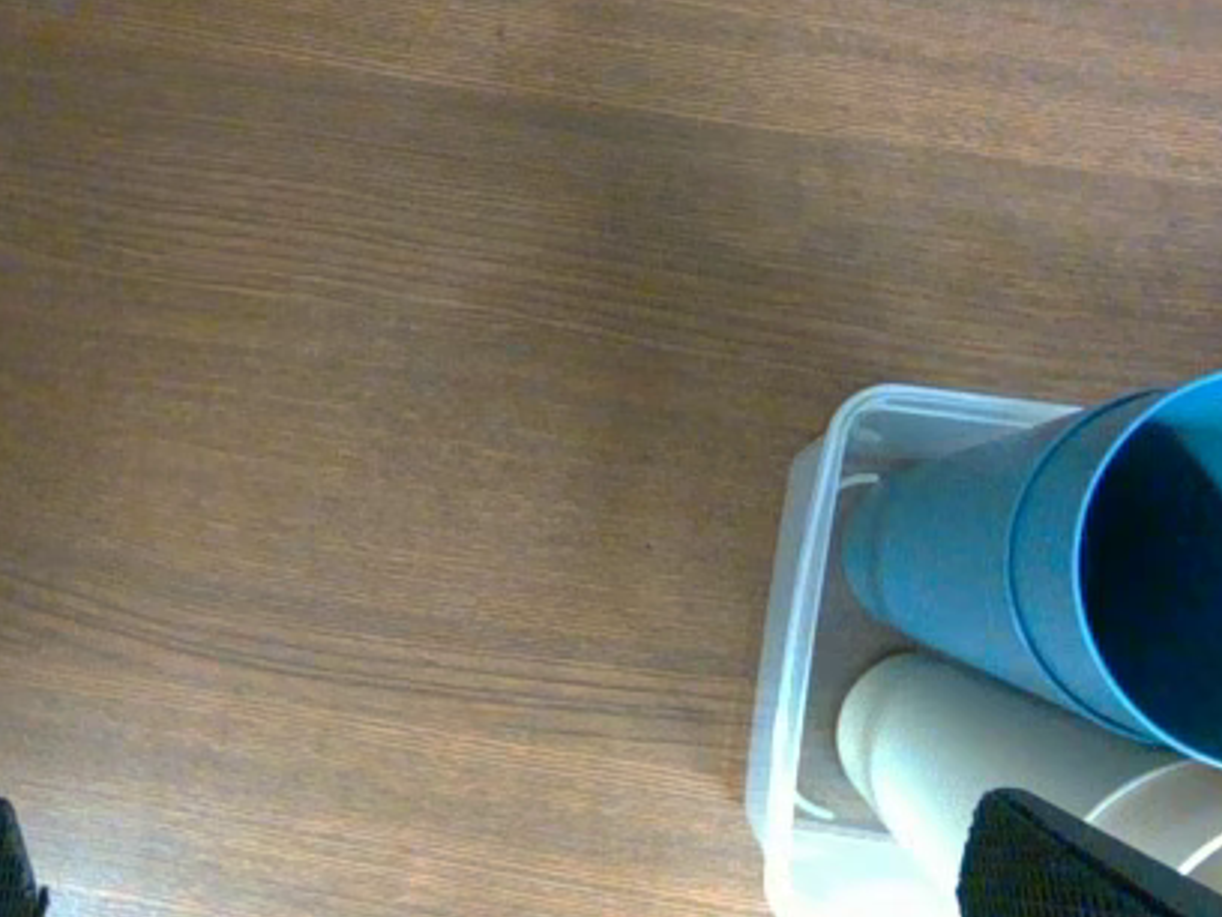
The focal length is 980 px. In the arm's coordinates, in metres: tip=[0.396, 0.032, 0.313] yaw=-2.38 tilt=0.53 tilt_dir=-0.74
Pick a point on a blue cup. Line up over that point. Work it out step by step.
Blue cup: at (1181, 558)
Spot straight below the gripper: (537, 638)
Gap right in the image ≈ 0.195 m
Gap up in the image ≈ 0.032 m
Image right, in the arm's axes = (cos(yaw), sin(yaw)) = (cos(-2.38), sin(-2.38)) = (-0.724, -0.690)
Image up, in the arm's axes = (-sin(yaw), cos(yaw)) = (0.690, -0.724)
Move = gap right × image right + gap up × image up = 0.195 × (-0.724, -0.690) + 0.032 × (0.690, -0.724) = (-0.119, -0.158) m
New position = tip + move = (0.396, 0.032) + (-0.119, -0.158) = (0.277, -0.126) m
Distance to move = √((-0.119)² + (-0.158)²) = 0.198 m
Lined up before the move (within 0.02 m)? 0.198 ≥ 0.02, so no
